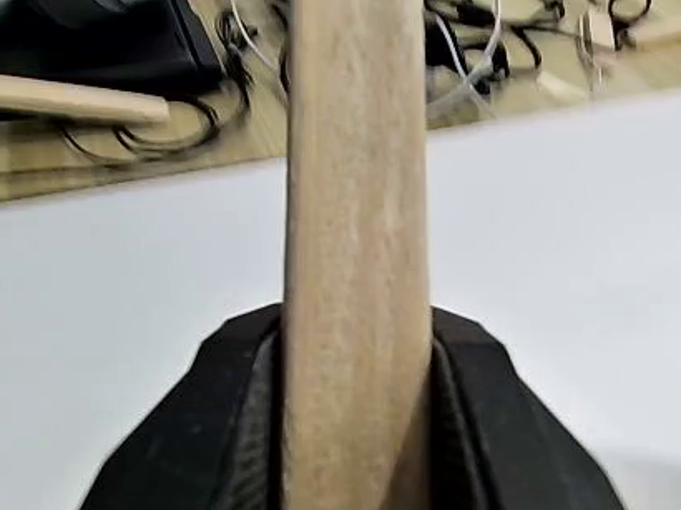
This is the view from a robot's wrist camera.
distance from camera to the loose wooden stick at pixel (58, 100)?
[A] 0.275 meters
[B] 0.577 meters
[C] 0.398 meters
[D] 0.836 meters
C
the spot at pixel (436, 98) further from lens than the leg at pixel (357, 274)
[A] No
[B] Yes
B
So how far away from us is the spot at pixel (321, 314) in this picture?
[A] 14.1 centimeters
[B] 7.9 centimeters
B
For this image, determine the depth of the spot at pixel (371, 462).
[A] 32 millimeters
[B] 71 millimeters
B
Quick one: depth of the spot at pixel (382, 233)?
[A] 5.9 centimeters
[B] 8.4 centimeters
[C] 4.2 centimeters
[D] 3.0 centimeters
B
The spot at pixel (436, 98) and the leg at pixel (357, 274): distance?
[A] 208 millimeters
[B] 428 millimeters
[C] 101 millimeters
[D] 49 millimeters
B
